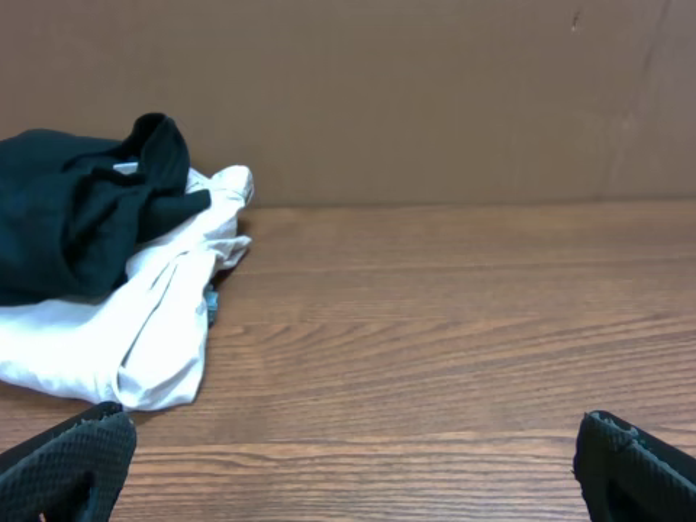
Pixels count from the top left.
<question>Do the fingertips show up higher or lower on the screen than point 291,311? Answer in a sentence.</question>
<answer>In the image, the fingertips appear lower than point 291,311.</answer>
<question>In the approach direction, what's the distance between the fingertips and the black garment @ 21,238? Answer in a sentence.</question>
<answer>The remaining forward travel before the fingers are even with the black garment @ 21,238 is 20.9 centimetres.</answer>
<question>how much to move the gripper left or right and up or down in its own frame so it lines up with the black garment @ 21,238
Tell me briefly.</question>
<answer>It's 21.8 centimetres to the left and 4.8 centimetres down.</answer>
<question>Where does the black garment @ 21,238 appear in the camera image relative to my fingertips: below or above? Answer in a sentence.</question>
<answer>The black garment @ 21,238 appears above the fingertips in the camera image.</answer>
